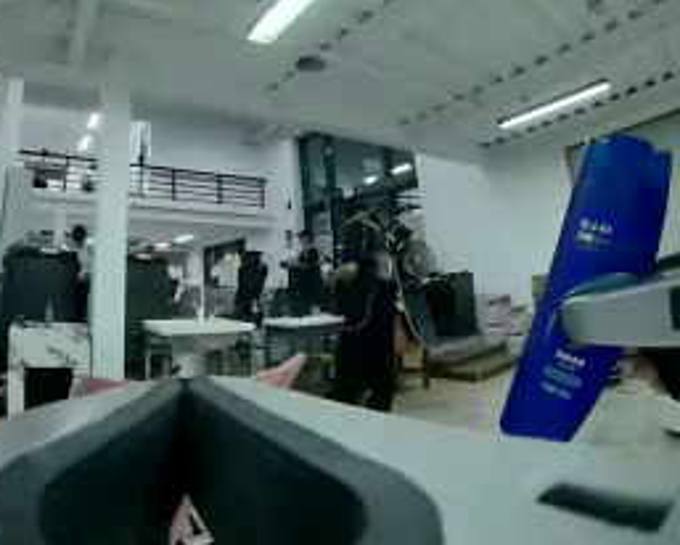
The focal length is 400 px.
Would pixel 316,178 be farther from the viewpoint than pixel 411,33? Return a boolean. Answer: True
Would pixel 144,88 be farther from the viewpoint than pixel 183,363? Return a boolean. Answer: False
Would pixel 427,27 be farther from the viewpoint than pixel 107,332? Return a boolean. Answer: True
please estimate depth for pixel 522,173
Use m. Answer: 5.33
